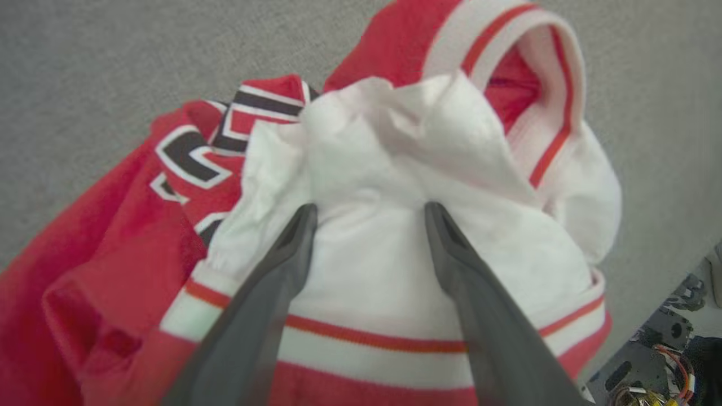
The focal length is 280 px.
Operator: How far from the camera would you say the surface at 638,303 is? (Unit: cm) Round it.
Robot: 17 cm
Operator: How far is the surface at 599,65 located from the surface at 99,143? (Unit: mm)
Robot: 260 mm
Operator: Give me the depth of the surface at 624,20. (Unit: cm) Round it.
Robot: 17 cm
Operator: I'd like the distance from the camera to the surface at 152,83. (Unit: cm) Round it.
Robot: 11 cm
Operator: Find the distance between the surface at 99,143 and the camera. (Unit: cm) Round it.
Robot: 10 cm
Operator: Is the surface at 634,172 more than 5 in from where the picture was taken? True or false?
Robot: true
